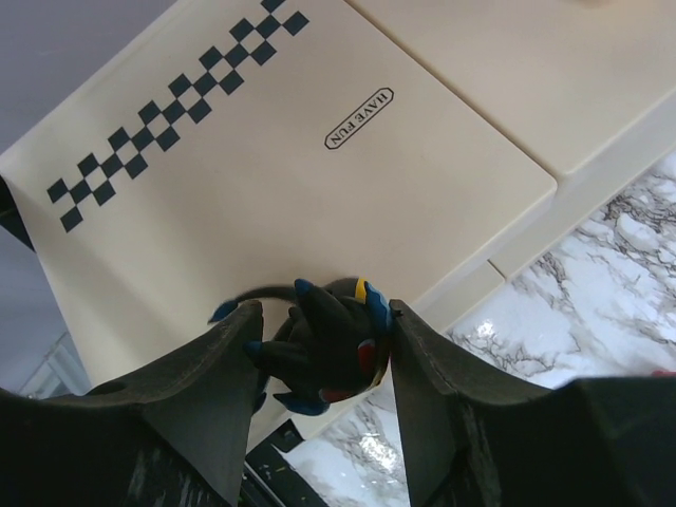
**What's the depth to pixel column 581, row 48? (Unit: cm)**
18.0 centimetres

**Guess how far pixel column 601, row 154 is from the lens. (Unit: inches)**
6.6 inches

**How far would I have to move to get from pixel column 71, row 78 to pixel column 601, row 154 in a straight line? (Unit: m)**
0.380 metres

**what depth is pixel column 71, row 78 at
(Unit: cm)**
33.3 centimetres

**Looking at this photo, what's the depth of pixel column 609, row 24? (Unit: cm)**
17.9 centimetres

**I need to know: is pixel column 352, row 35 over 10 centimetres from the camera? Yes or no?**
yes

